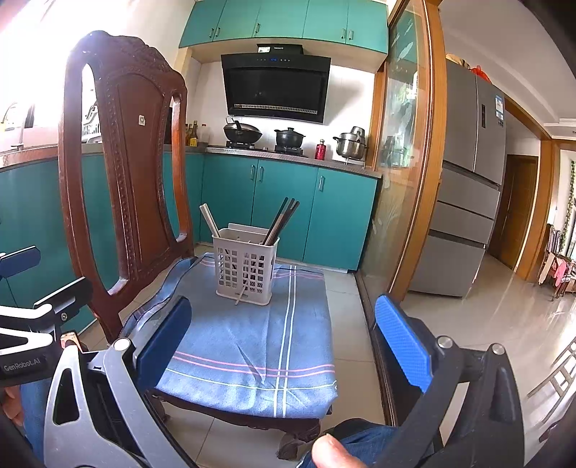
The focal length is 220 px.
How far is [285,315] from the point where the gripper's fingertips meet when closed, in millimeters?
367

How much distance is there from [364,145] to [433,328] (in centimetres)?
148.7

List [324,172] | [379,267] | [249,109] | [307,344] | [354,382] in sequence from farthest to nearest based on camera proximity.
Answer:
1. [249,109]
2. [324,172]
3. [379,267]
4. [354,382]
5. [307,344]

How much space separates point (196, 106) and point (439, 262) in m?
2.532

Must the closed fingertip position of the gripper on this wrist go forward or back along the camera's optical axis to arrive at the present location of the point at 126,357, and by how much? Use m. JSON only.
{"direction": "back", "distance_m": 0.072}

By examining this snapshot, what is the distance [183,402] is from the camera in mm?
242

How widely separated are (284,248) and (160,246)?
1206mm

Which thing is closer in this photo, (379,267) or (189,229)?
(189,229)

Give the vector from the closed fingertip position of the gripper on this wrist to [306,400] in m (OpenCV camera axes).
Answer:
(0.031, 0.203, 0.125)

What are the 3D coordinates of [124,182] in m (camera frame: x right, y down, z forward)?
(-0.301, -0.098, 0.332)

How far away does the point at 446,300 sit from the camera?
136.5cm

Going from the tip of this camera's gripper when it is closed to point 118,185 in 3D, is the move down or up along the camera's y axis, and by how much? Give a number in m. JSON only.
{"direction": "up", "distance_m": 0.124}

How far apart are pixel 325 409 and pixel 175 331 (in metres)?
0.281

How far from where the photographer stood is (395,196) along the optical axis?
3.660 feet

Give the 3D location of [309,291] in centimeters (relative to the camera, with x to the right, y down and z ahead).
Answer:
(6.4, 14.6, 55.8)

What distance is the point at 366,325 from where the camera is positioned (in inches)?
42.85

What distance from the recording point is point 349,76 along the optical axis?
1.608 m

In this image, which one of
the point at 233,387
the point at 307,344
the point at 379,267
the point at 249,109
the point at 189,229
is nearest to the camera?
the point at 233,387

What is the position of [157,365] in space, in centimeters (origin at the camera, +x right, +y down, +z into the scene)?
(-5.2, 5.4, 6.8)

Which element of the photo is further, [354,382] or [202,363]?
[354,382]

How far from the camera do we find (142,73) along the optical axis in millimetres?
308

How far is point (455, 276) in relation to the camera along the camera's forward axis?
1322mm

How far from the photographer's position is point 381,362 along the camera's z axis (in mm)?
788

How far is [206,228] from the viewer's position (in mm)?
1648

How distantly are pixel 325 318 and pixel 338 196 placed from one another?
113.2cm

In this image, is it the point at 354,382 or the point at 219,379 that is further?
the point at 354,382

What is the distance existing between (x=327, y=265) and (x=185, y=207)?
1.245m
